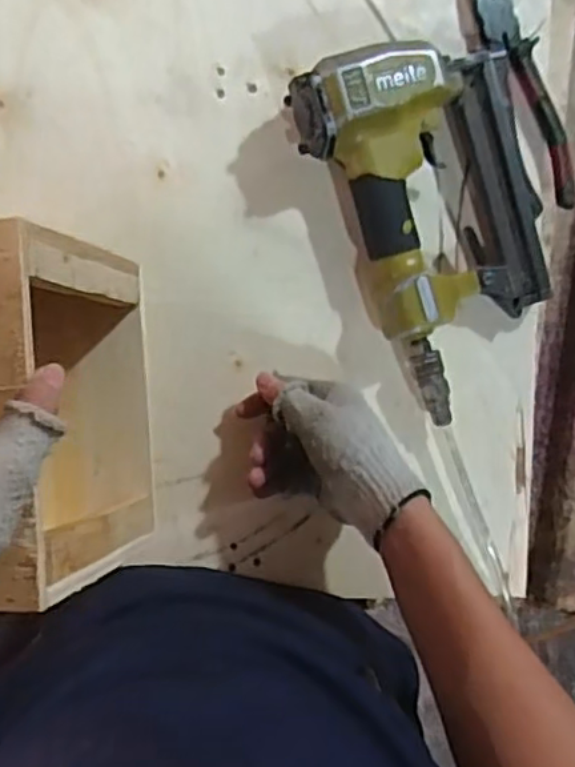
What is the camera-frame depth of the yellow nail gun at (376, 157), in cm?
55.9
